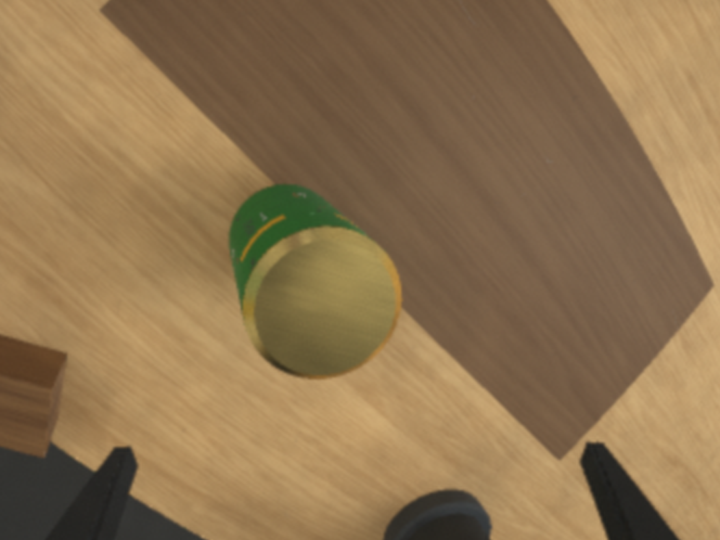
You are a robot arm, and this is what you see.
lateral correction for the can = Left by 18 millimeters
claw alignment to the point at (18, 152) = Left by 192 millimeters, up by 14 millimeters
left or right from the fingertips to the cube near (16, 395) = Left
end effector tip to the point at (562, 204) distance = 313 millimeters
jaw tip to the point at (436, 243) distance = 258 millimeters
